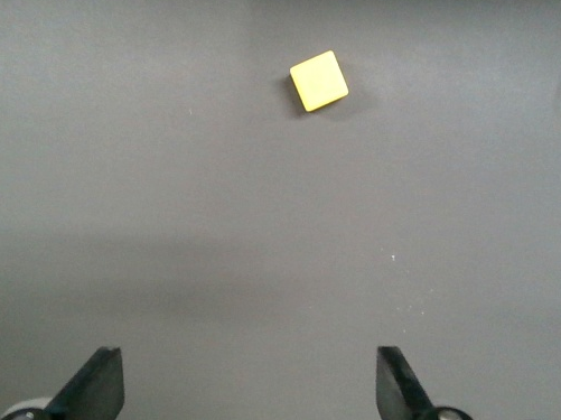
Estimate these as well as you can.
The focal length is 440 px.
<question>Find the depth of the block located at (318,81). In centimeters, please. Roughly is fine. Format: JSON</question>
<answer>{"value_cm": 46}</answer>
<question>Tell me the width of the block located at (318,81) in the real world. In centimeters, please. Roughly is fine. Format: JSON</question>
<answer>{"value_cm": 5}</answer>
